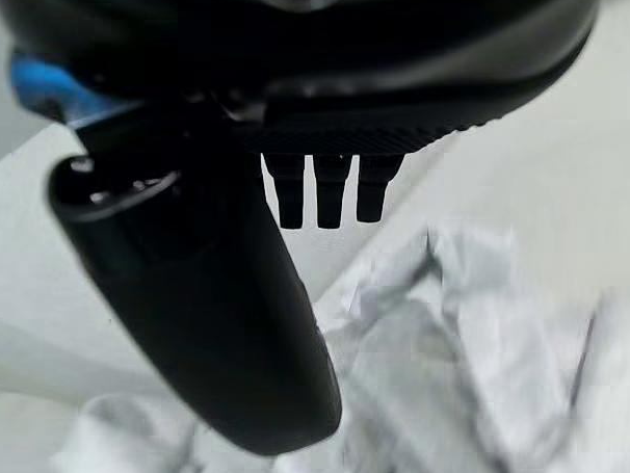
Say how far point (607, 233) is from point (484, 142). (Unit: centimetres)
26.9
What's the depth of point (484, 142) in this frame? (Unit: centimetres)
48.8
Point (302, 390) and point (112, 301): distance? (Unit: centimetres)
4.7
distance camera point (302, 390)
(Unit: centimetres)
7.6
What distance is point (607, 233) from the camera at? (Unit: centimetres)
25.9
